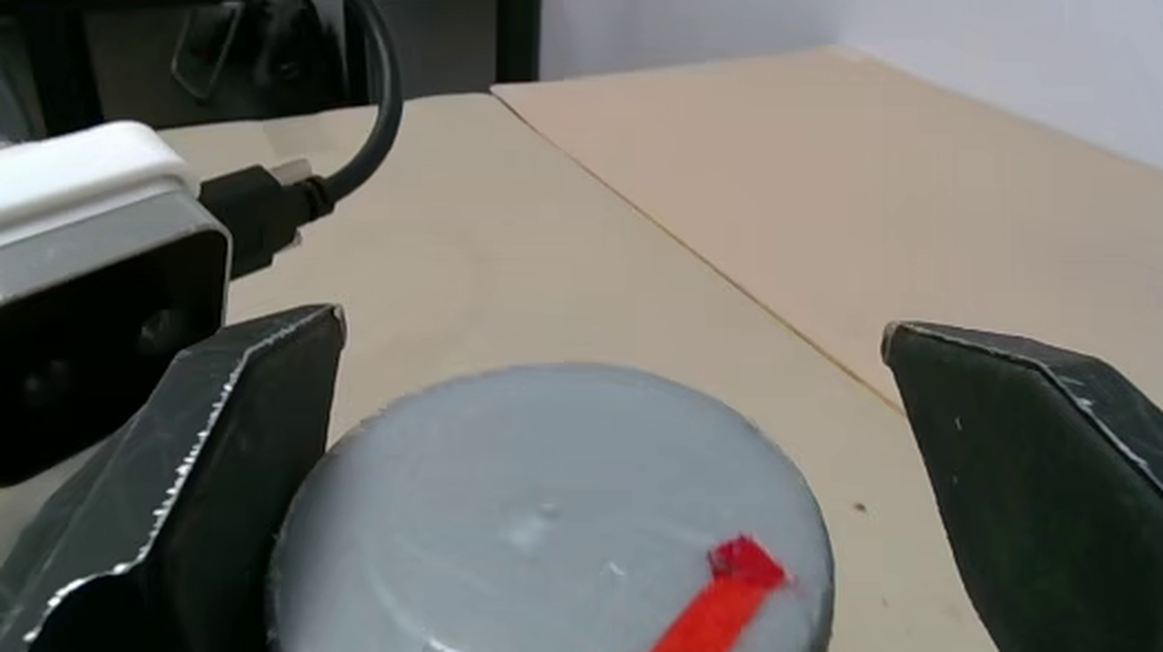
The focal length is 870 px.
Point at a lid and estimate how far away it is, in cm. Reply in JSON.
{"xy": [551, 555], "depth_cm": 6.7}
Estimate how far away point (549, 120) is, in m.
0.662
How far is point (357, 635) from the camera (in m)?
0.062
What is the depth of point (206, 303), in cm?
14.1
